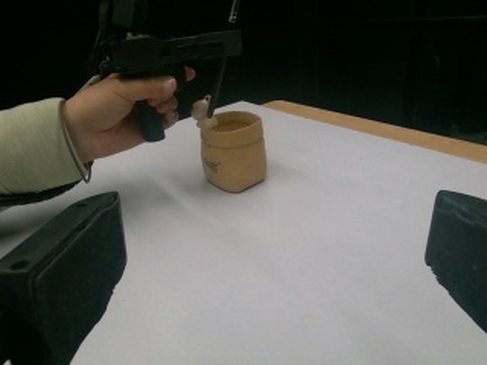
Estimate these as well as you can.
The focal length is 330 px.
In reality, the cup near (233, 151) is 7.4cm wide.
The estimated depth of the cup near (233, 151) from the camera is 37.1cm.
